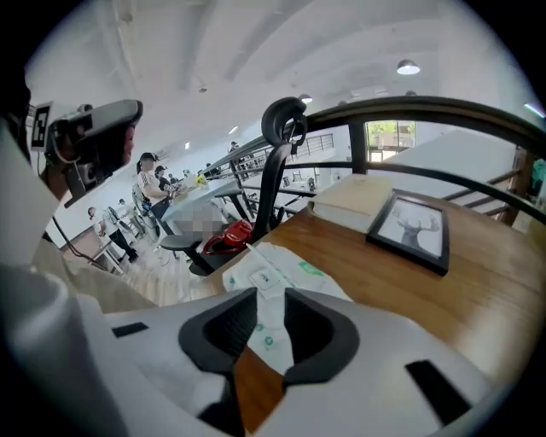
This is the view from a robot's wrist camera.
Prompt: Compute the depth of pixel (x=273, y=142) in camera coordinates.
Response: 35.7 cm

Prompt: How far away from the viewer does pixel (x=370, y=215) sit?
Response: 20.3 cm

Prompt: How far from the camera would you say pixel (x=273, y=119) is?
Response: 32.3 cm

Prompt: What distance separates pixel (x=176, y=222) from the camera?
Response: 102.2 cm

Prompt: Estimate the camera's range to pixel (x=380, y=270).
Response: 15.7 cm

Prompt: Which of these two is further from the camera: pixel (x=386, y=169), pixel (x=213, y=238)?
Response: pixel (x=213, y=238)

